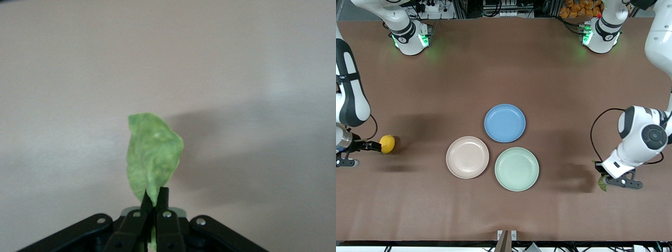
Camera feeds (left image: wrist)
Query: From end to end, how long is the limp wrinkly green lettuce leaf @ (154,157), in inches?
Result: The longest visible dimension of the limp wrinkly green lettuce leaf @ (154,157) is 2.5 in.
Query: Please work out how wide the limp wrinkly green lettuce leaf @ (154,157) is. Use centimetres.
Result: The limp wrinkly green lettuce leaf @ (154,157) is roughly 4.1 cm across.
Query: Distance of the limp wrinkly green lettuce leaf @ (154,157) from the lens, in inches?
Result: Relative to the camera, the limp wrinkly green lettuce leaf @ (154,157) sits at a depth of 5.7 in.
